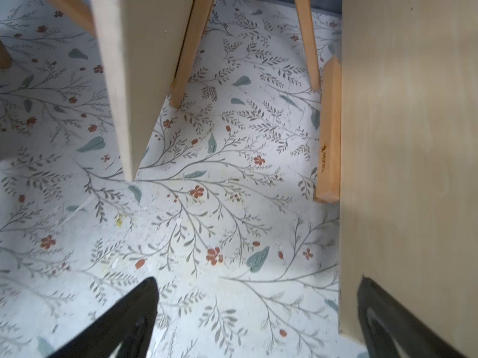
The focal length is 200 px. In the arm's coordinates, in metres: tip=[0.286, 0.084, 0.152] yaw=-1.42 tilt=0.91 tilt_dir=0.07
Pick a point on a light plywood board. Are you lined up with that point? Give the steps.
Light plywood board: pixel (447, 224)
Going straight down, the gripper lands at: (248, 282)
Error right in the picture ≈ 0.123 m
Error up in the picture ≈ 0.035 m
Picture right, in the arm's axes = (cos(yaw), sin(yaw)) = (cos(-1.42), sin(-1.42)) = (0.150, -0.989)
Picture up, in the arm's axes = (-sin(yaw), cos(yaw)) = (0.989, 0.150)
Move = error right × picture right + error up × picture up = 0.123 × (0.150, -0.989) + 0.035 × (0.989, 0.150) = (0.053, -0.116) m
Goal = tip + move = (0.286, 0.084) + (0.053, -0.116) = (0.339, -0.032) m
Length of the move = √(0.053² + (-0.116)²) = 0.128 m
Lined up (within 0.02 m)? 0.128 ≥ 0.02, so no
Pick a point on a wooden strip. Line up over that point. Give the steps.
Wooden strip: pixel (330, 121)
Going straight down, the gripper lands at: (248, 282)
Error right in the picture ≈ 0.092 m
Error up in the picture ≈ 0.167 m
Picture right, in the arm's axes = (cos(yaw), sin(yaw)) = (cos(-1.42), sin(-1.42)) = (0.150, -0.989)
Picture up, in the arm's axes = (-sin(yaw), cos(yaw)) = (0.989, 0.150)
Move = error right × picture right + error up × picture up = 0.092 × (0.150, -0.989) + 0.167 × (0.989, 0.150) = (0.179, -0.066) m
Goal = tip + move = (0.286, 0.084) + (0.179, -0.066) = (0.465, 0.018) m
Length of the move = √(0.179² + (-0.066)²) = 0.191 m
Lined up to begin with (within 0.02 m)? 0.191 ≥ 0.02, so no
